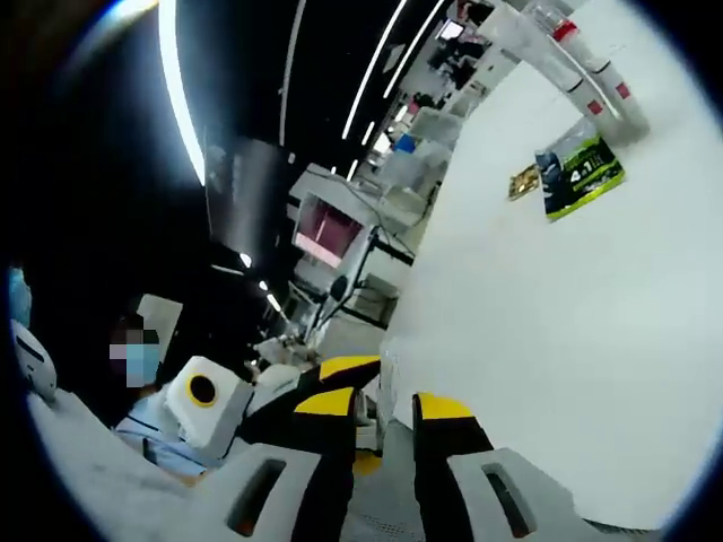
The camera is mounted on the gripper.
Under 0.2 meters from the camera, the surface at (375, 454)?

yes

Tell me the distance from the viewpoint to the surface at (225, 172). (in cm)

approx. 60.5 centimeters

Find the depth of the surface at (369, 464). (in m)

approx. 0.086 meters

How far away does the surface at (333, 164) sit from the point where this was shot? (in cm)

approx. 500.6 centimeters

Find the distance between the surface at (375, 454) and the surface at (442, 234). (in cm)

approx. 50.8 centimeters

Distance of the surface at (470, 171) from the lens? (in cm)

approx. 53.5 centimeters

